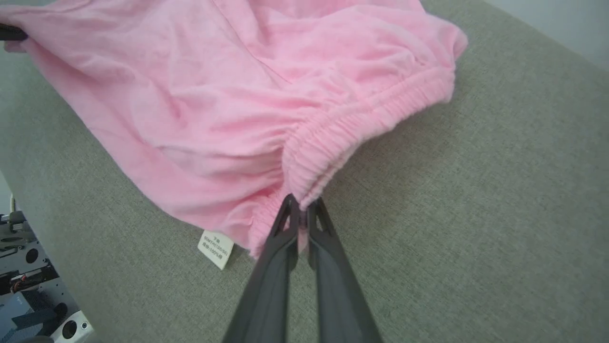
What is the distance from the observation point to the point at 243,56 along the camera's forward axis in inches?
6.80

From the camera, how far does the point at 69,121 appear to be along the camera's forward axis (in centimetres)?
20.7

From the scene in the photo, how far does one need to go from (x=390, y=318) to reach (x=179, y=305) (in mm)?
142

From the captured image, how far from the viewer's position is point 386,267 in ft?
0.493

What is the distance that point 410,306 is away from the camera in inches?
5.65

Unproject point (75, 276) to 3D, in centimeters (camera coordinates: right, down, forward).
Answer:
(-18.6, 8.6, 18.2)

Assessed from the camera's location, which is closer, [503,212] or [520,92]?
[503,212]

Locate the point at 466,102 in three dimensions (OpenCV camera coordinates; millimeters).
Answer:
(132, -56, 187)

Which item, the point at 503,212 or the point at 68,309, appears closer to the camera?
the point at 503,212

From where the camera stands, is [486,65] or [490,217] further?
[486,65]

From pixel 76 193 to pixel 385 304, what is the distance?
256 mm

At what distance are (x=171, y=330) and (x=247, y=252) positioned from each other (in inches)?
3.00

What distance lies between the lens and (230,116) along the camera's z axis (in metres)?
0.140

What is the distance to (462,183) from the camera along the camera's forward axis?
6.45 inches

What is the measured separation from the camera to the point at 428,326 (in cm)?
14.0

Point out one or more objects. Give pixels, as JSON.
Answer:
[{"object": "elastic", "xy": [342, 138]}]

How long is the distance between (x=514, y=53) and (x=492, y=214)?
16.7 cm

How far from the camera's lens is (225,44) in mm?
177
